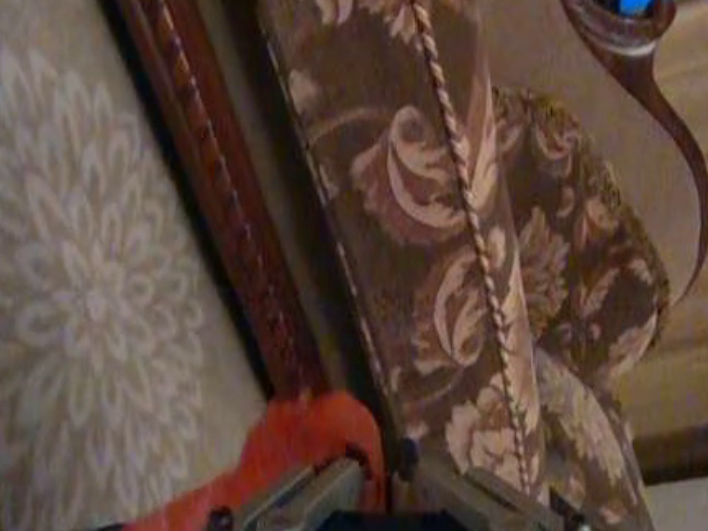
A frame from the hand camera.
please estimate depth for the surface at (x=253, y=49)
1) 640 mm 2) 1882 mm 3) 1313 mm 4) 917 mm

1

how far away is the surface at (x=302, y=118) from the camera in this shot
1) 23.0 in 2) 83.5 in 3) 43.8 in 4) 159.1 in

1

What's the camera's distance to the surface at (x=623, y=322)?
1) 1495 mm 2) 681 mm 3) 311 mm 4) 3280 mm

1

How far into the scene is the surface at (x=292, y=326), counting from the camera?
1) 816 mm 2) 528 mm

1

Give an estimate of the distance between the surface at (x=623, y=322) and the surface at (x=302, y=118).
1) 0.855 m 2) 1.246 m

2

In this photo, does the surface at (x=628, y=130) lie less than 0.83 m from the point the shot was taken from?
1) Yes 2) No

2

